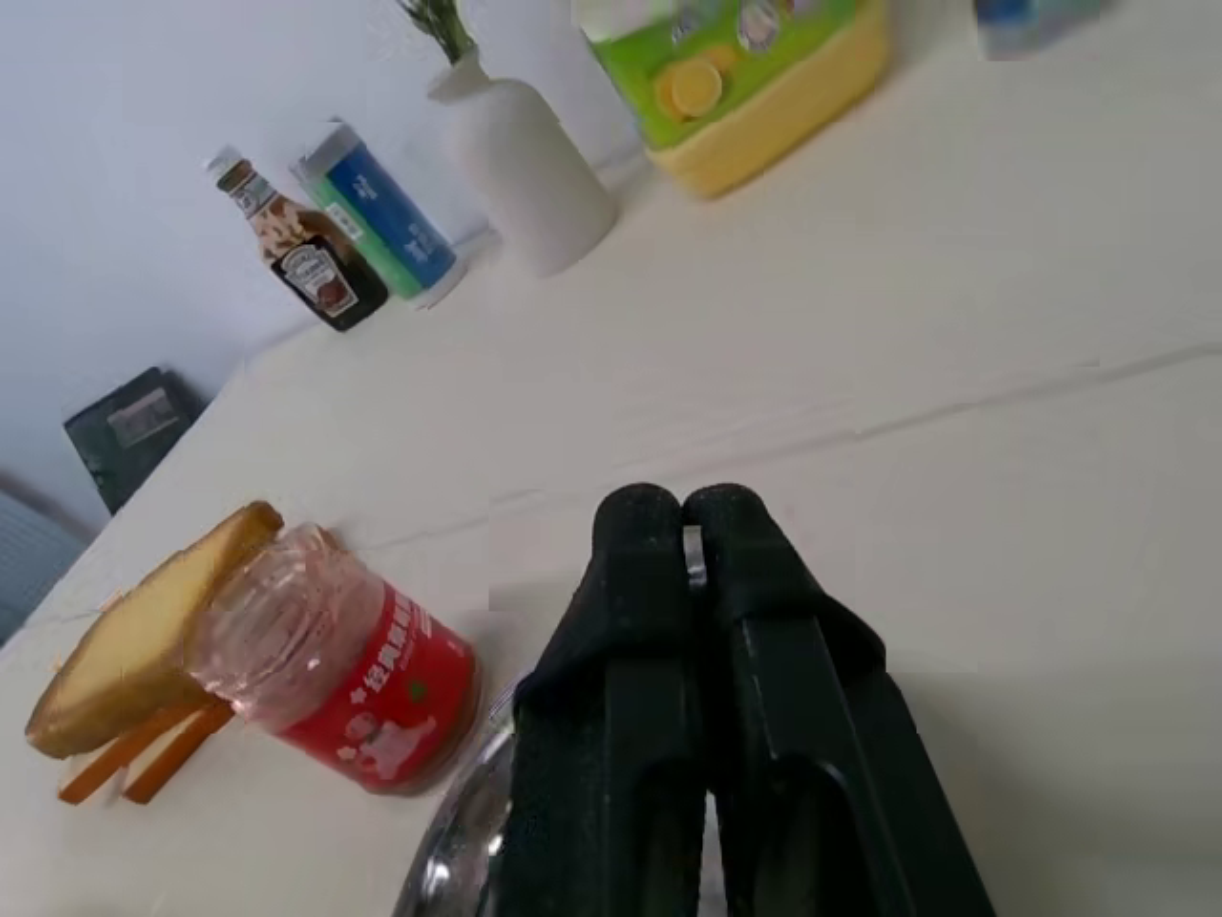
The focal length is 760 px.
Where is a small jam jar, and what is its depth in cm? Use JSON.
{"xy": [329, 660], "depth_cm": 22.1}
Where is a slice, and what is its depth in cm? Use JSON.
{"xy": [125, 673], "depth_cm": 34.7}
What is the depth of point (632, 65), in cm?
38.9
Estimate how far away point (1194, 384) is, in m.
0.192
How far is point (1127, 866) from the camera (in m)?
0.133
